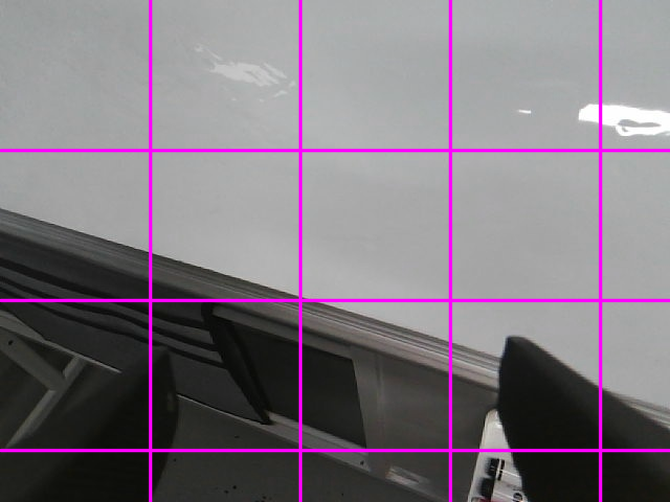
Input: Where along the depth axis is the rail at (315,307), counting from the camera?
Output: 314 millimetres
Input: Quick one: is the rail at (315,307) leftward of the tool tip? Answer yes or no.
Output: yes
